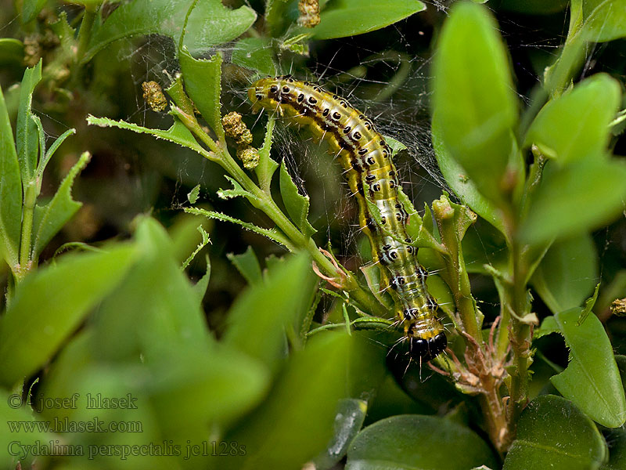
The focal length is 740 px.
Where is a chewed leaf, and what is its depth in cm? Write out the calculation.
Location: (28, 124)
Edge pixels: (25, 181), (30, 68)
Apparent size = sqrt((30 - 25)^2 + (181 - 68)^2) = 113 px
Actual size: about 1.2 cm
Depth = focal length * actual size / apparent size = 740 * 1.2 / 113 = 7.9 cm
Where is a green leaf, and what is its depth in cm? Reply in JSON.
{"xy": [150, 305], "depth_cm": 5.5}
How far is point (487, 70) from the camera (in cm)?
5.4
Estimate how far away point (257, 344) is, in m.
0.05
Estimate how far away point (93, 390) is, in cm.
5.0
